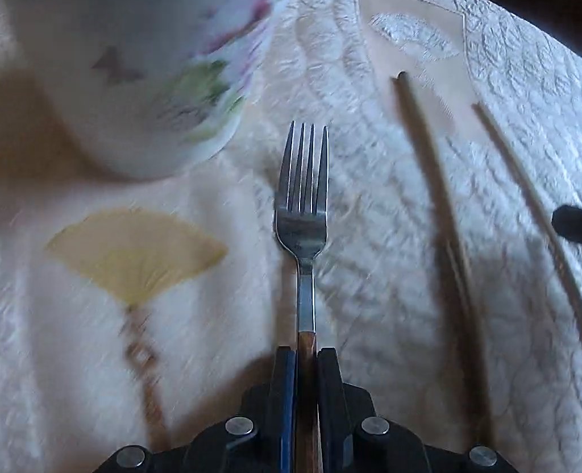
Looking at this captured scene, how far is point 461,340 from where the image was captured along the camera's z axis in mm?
138

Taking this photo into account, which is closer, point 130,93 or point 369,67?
point 130,93

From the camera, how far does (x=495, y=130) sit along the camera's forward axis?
21.8cm

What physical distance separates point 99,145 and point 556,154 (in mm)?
324

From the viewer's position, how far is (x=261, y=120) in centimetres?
17.6

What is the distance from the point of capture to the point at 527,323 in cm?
15.1

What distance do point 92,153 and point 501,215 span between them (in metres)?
0.21

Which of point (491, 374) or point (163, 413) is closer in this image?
point (163, 413)

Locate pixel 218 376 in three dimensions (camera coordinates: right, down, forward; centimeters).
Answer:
(-2.6, 4.9, 11.5)

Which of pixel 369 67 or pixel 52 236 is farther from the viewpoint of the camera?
pixel 369 67

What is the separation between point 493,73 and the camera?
0.24m

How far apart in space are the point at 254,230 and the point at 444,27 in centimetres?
23.6

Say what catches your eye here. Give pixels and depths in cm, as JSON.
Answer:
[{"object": "floral cup", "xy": [149, 42], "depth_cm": 8.0}, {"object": "steel fork", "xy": [302, 201], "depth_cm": 15.2}]

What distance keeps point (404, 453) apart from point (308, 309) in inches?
2.85

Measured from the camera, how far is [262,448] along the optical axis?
7.1 cm

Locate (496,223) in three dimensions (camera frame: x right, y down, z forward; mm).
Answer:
(117, -10, 176)

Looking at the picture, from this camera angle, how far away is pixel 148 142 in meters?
0.12

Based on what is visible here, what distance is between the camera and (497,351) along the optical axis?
0.457 feet
